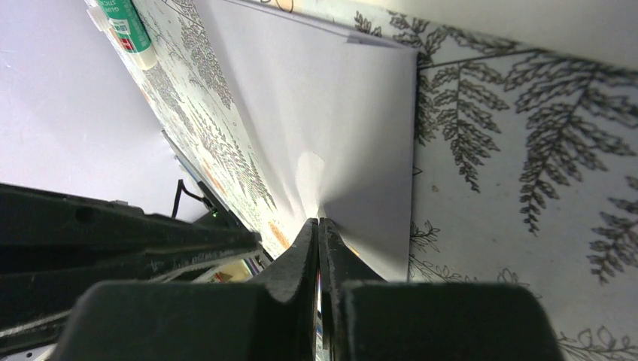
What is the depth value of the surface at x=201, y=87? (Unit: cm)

20.4

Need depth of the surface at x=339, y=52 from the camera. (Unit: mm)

76

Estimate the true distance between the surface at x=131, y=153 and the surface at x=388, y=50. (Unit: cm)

78.3

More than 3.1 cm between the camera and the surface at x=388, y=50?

yes

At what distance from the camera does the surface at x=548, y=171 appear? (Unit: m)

0.052

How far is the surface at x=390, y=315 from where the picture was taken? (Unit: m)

0.031

